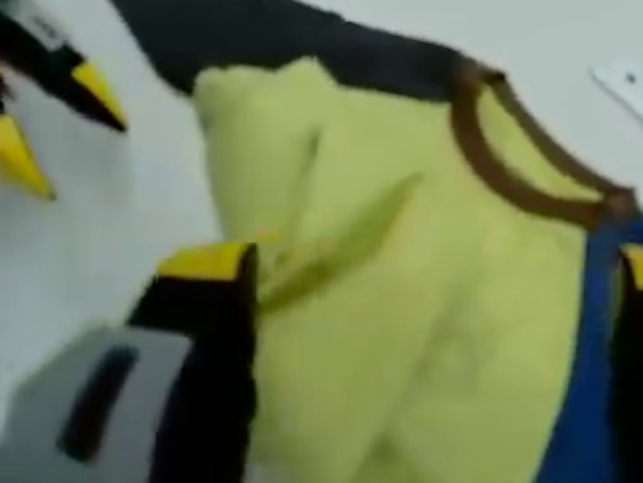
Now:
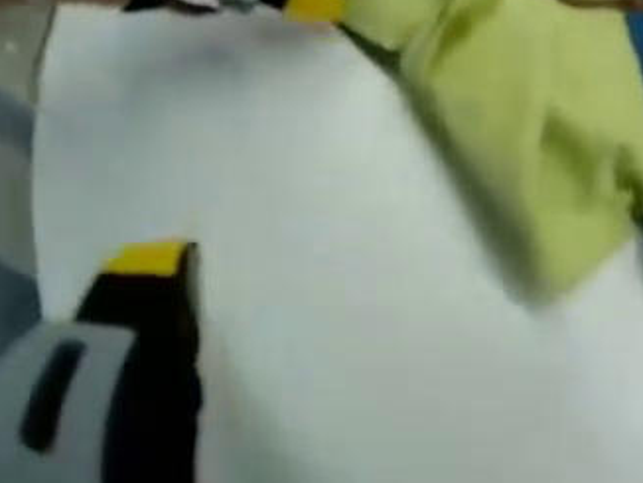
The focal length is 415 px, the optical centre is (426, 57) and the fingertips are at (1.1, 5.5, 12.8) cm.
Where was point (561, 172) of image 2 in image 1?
out of view
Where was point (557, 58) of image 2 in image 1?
[455, 324]
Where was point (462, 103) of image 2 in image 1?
[293, 387]
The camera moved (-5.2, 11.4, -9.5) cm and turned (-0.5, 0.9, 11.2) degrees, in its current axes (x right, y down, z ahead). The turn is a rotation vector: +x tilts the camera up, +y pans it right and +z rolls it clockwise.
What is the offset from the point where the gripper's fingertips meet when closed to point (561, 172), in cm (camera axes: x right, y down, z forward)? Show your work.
In image 1: out of view, so can't triangulate
Depth by eye ≈ 19.0 cm
Right of the camera ≈ 6.6 cm
Down from the camera ≈ 5.6 cm
Offset = (right, down, depth) - fingertips = (6.6, 5.6, 19.0) - (1.1, 5.5, 12.8) = (5.5, 0.1, 6.2) cm
Between the fingers? no
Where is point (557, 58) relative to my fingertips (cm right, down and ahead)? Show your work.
In image 1: (455, 324)
Lens distortion: too large to triangulate
Depth by eye ≈ 26.5 cm
Right of the camera ≈ 8.7 cm
Down from the camera ≈ 0.0 cm
Offset = (right, down, depth) - fingertips = (8.7, 0.0, 26.5) - (1.1, 5.5, 12.8) = (7.6, -5.5, 13.7) cm
Between the fingers? no
